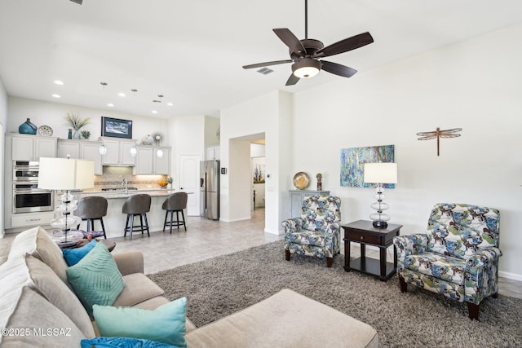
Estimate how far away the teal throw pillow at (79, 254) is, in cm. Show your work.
Edge pixels: (62, 255), (96, 244)
Real size ≈ 25.7 cm
Size in the image = √((96 - 62)² + (255 - 244)²) = 36 px
Focal length ≈ 260 px
Depth = focal length × real size / size in the image = 260 × 25.7 / 36 = 185.6 cm
